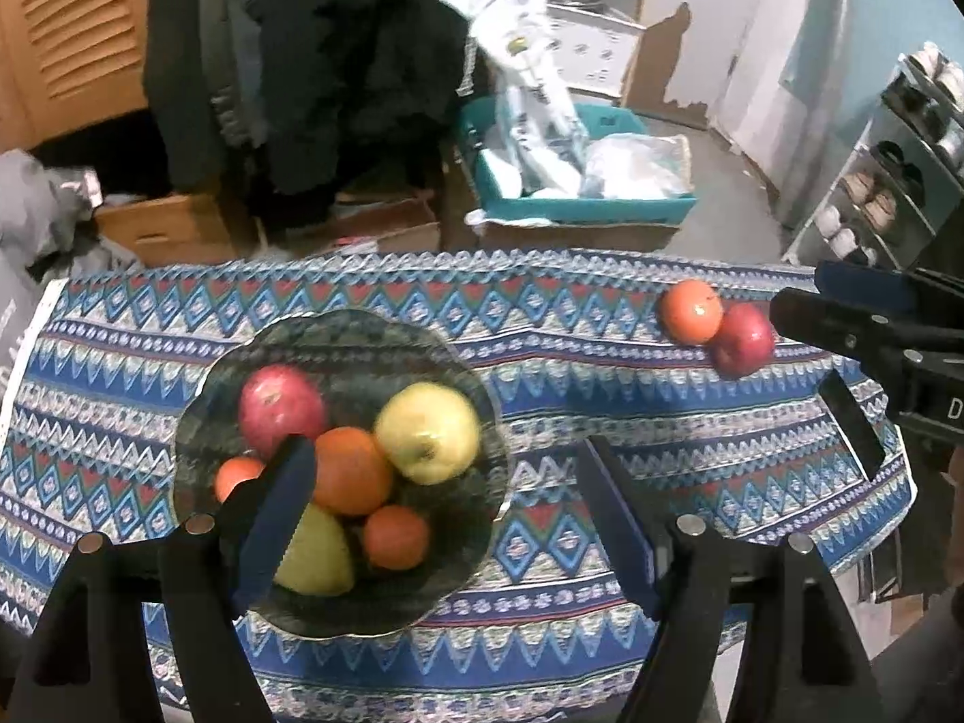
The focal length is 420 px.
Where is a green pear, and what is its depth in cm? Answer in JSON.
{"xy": [315, 565], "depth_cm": 21.4}
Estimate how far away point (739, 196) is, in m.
1.25
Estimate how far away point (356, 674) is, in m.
0.20
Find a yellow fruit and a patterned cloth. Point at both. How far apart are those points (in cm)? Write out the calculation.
Yellow fruit: at (429, 429), depth: about 24.5 cm
Patterned cloth: at (539, 638), depth: about 22.0 cm
Gap in the image plane: about 16.6 cm
Depth gap = 24.5 - 22.0 = 2.5 cm
Distance = sqrt(gap in the image plane^2 + depth gap^2) = sqrt(16.6^2 + 2.5^2) = 16.8 cm
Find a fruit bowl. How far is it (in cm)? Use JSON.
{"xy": [361, 358], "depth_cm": 32.4}
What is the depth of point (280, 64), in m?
0.39
